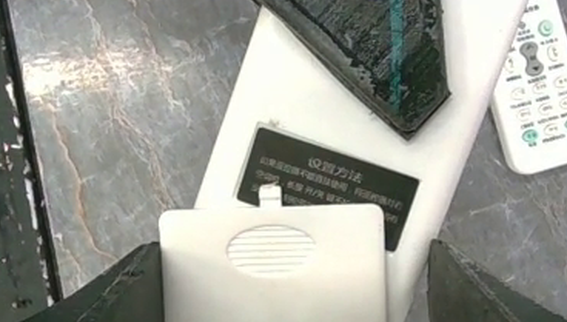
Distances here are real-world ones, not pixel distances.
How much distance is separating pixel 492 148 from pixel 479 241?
52 mm

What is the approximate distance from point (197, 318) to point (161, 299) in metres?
0.012

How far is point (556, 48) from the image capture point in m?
0.353

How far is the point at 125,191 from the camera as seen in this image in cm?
35.6

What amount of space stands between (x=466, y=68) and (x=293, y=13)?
0.126 ft

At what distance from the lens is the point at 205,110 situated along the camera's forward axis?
0.361 metres

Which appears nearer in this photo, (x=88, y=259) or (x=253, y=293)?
(x=253, y=293)

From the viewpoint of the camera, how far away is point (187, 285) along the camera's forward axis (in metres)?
0.145

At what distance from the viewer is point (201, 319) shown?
14.5 centimetres

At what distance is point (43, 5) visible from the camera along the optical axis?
0.358 m

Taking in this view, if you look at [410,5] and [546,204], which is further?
[546,204]

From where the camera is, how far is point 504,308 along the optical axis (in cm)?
9.9

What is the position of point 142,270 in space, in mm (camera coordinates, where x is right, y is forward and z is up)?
(-26, 123, -20)

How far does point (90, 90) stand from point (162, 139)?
1.82 inches

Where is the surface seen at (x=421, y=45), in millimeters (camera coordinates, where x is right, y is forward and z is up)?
(28, 134, 23)

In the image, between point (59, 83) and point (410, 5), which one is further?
point (59, 83)

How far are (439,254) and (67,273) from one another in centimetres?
26.3

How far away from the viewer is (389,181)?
0.471 ft

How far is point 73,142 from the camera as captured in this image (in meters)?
0.355

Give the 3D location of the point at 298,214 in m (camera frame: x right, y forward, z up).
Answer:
(0.003, 0.143, -0.012)

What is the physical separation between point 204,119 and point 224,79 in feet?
0.080
